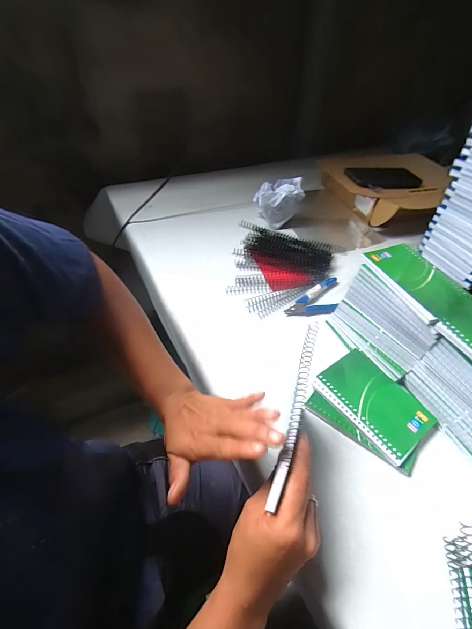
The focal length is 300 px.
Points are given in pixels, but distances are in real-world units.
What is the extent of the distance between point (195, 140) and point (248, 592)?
999 millimetres

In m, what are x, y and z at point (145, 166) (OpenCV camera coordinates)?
(-0.238, -0.403, 0.874)

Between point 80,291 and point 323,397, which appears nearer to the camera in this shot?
point 80,291

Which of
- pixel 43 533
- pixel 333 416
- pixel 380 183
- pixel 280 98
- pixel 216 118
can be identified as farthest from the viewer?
pixel 280 98

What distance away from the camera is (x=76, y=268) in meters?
0.300

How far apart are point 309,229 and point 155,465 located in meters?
0.538

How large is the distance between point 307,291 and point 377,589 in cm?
37.3

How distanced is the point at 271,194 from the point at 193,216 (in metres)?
0.172

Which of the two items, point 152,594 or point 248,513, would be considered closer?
point 248,513

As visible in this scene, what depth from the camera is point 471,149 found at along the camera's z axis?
32.6 centimetres

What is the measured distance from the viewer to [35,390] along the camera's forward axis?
226mm

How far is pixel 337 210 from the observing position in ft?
2.257

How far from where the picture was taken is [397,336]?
14.66 inches

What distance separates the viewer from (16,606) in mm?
185

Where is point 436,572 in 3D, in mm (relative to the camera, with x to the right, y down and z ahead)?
(179, 228, 242)

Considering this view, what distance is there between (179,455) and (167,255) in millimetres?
459

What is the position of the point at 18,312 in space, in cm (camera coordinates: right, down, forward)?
(-15.1, -0.1, 23.2)

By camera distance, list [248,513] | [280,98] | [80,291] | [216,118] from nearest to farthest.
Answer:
[248,513] → [80,291] → [216,118] → [280,98]

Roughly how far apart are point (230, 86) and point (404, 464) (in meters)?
0.972

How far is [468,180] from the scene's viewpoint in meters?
0.336

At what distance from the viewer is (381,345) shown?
1.285ft

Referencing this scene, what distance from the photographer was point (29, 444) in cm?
21.5

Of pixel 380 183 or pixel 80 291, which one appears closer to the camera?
pixel 80 291
